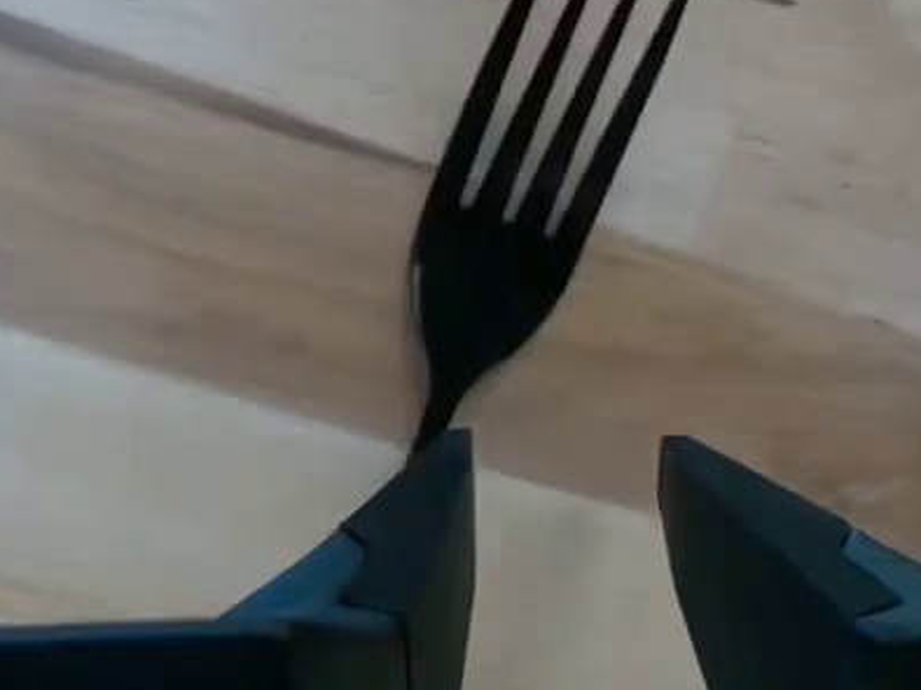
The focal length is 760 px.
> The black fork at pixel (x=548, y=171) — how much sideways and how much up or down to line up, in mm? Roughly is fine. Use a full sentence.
For the TCP to aim directly at the black fork at pixel (x=548, y=171), the required in-plane correction is 6 millimeters left and 39 millimeters up.
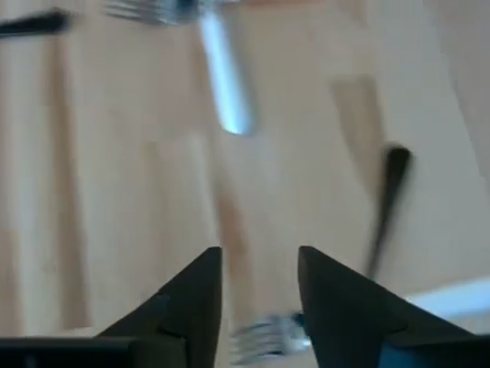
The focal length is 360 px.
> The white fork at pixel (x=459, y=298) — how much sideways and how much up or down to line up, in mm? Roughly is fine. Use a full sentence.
For the TCP to aim directly at the white fork at pixel (x=459, y=298), the required in-plane correction is 131 millimeters right and 75 millimeters down.
